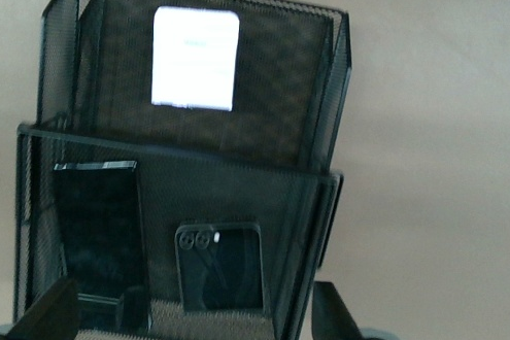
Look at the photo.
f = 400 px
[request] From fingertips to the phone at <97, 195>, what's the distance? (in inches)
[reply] 8.8
